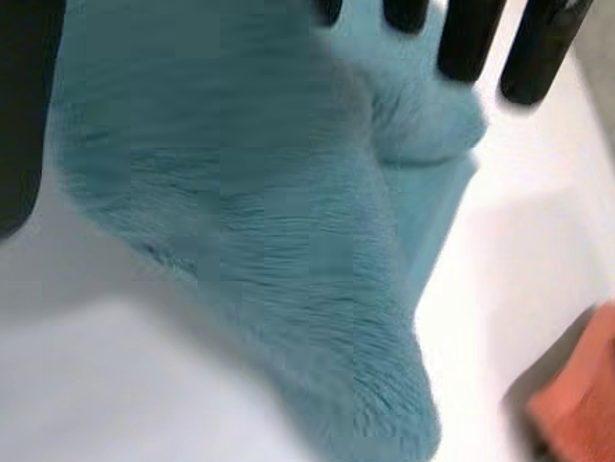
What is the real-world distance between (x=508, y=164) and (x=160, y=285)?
308mm

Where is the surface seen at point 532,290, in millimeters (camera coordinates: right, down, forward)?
(156, 41, 383)

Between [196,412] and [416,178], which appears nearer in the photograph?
[196,412]

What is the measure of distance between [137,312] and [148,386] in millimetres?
24

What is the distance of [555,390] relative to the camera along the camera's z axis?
0.294 metres

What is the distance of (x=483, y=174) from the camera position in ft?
1.233

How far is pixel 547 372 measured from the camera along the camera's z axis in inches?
14.45

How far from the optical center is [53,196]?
171 millimetres

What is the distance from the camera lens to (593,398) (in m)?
0.305

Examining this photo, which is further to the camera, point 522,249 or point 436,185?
point 522,249

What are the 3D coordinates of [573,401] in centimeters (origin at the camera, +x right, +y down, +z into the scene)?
(14.1, 9.0, 29.3)

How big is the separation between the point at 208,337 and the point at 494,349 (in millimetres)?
199

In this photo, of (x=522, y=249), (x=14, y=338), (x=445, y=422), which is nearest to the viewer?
(x=14, y=338)

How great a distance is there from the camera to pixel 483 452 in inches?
11.53

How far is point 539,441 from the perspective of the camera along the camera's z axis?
1.092ft

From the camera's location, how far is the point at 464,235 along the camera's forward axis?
1.102 ft

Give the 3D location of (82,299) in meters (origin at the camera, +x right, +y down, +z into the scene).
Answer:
(-0.070, 0.021, 0.171)

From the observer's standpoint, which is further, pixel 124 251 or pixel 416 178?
pixel 416 178

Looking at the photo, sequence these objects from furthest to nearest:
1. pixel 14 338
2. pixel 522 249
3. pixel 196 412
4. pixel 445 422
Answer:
pixel 522 249 → pixel 445 422 → pixel 196 412 → pixel 14 338

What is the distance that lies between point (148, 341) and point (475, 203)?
24.4 centimetres

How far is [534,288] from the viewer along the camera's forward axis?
385 millimetres

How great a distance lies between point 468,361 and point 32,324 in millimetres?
227
